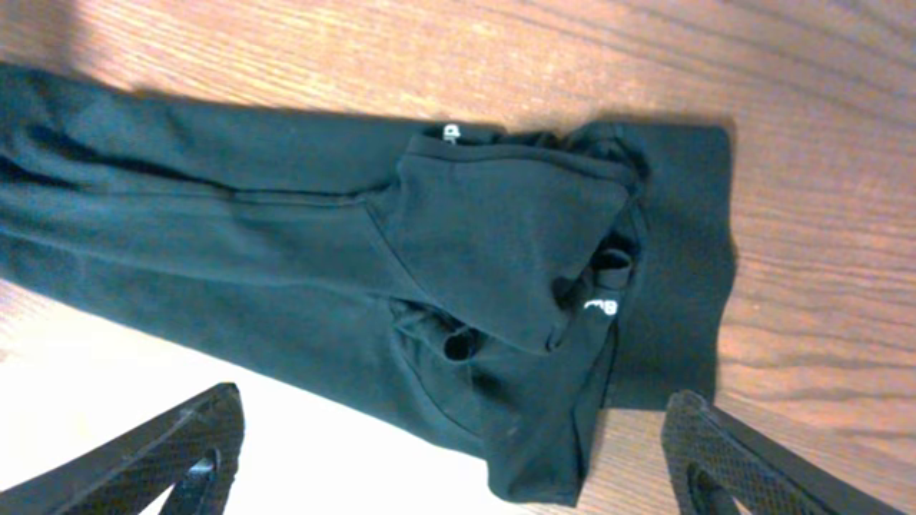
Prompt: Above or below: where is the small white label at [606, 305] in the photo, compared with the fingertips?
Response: above

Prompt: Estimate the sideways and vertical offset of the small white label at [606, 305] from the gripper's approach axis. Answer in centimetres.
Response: 9cm right, 7cm down

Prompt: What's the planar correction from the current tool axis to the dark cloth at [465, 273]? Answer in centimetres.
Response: 1cm right, 6cm down

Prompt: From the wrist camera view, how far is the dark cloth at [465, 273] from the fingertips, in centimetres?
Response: approx. 20cm

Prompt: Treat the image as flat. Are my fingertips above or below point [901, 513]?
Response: above

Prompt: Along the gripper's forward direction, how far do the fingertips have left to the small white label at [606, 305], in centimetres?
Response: approx. 17cm

